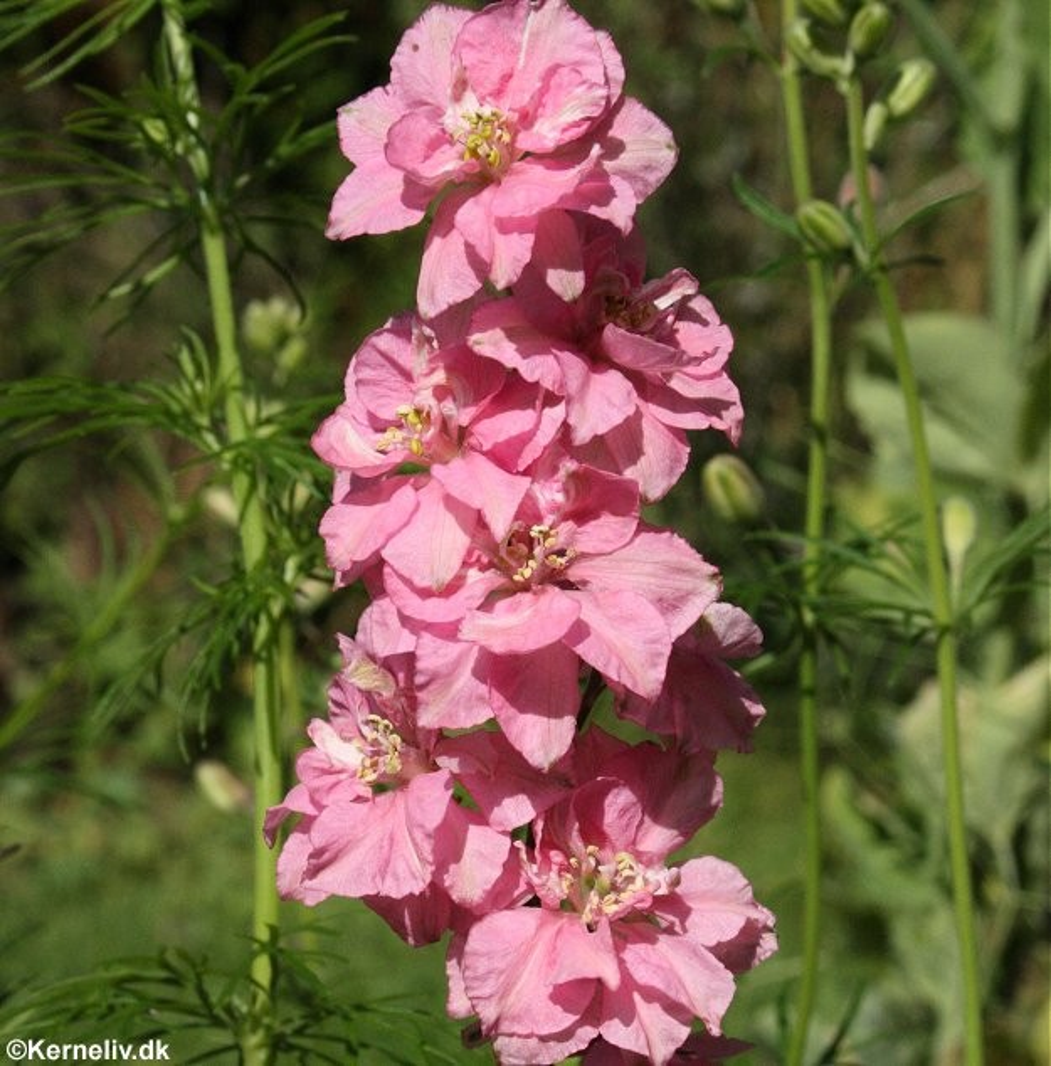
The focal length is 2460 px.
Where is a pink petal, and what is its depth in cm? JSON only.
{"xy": [535, 971], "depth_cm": 27.9}
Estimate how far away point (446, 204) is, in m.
0.29
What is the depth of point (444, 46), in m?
0.29
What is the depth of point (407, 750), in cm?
29.4
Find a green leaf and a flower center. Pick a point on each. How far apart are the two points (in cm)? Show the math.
Green leaf: at (764, 209), depth ≈ 36.9 cm
Flower center: at (612, 885), depth ≈ 28.7 cm
Difference in the image plane ≈ 9.3 cm
Depth difference = 36.9 - 28.7 = 8.2 cm
Distance = √(difference in the image plane² + depth difference²) = √(9.3² + 8.2²) = 12.4 cm
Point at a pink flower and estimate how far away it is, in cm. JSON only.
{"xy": [552, 611], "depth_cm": 27.5}
